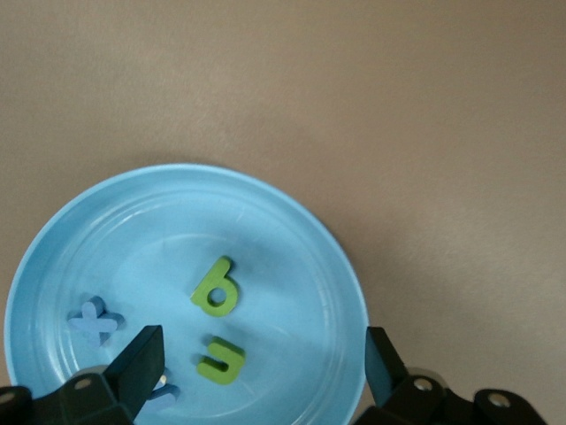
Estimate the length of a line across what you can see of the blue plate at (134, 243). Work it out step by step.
Actual size ≈ 18.7 cm
Edges: (10, 294), (361, 294)
Apparent size = 361 - 10 = 351 px
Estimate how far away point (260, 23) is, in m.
0.196
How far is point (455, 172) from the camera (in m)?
0.206
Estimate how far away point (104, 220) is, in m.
0.193
